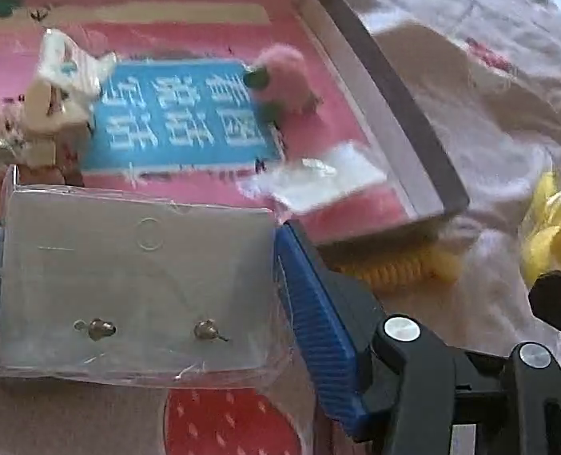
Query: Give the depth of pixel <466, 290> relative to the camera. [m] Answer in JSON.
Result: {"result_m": 0.274}
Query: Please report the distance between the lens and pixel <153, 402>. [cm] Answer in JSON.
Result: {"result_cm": 18.5}
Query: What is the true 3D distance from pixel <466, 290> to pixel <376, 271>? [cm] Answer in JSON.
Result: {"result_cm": 7.0}
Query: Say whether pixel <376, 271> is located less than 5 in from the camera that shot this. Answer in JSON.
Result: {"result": false}
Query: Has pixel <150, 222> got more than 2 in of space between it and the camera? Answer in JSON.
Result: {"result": true}
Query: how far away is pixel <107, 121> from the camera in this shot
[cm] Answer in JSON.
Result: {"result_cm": 24.3}
